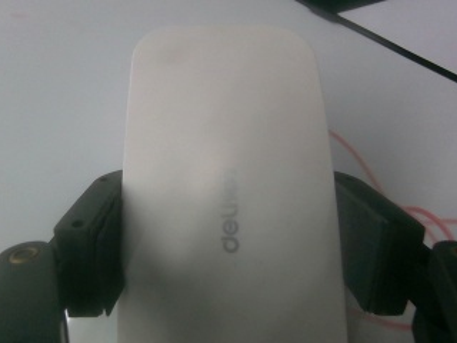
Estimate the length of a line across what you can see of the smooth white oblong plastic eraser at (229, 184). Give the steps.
Real span ≈ 5.7 cm
Edges: (123, 184), (333, 184)
Apparent span = 333 - 123 = 210 px
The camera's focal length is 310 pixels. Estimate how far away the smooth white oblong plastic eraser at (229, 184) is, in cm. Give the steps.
Distance = focal length * real span / apparent span = 310 * 5.7 / 210 = 8.4 cm
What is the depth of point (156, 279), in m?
0.078
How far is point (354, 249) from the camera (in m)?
0.077
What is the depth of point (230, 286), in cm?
7.7
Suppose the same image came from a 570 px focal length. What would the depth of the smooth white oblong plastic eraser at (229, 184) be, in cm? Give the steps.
Distance = focal length * real span / apparent span = 570 * 5.7 / 210 = 15.5 cm
